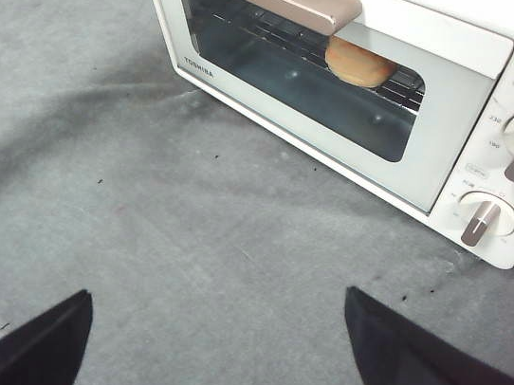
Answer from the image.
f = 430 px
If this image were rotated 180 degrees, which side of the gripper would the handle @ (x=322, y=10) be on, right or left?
left

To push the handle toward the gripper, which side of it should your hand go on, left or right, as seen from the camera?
right

